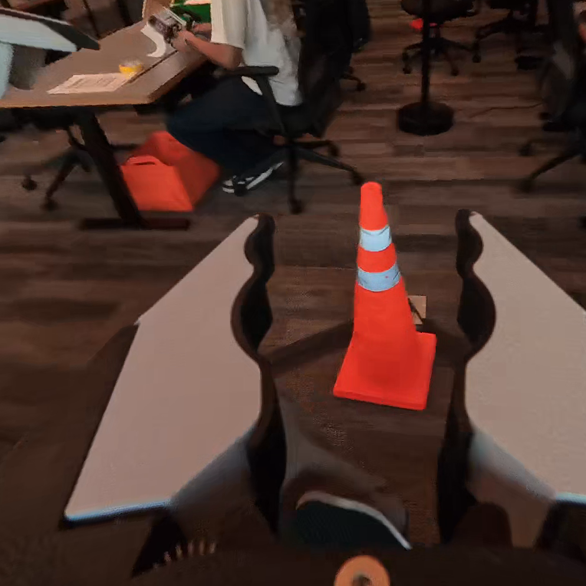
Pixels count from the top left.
Input: distance from camera to point x=118, y=177?
Output: 234 centimetres
Input: Quick sanity check: point x=273, y=463 more than 10 centimetres out from the camera?
Output: no
Input: Along the viewing direction, how far away is point x=134, y=194?
Output: 258 centimetres
Input: hey which is further back, point x=387, y=336 or point x=231, y=74
Output: point x=231, y=74
Input: distance camera point x=60, y=260
Output: 243 centimetres
Input: What's the depth of point x=270, y=269 in this frame?
Output: 13 centimetres
Input: need distance point x=134, y=194 to point x=118, y=177
Output: 25 centimetres
Input: What is the Euclidean distance between point x=231, y=74 and point x=387, y=336?
Output: 138 centimetres
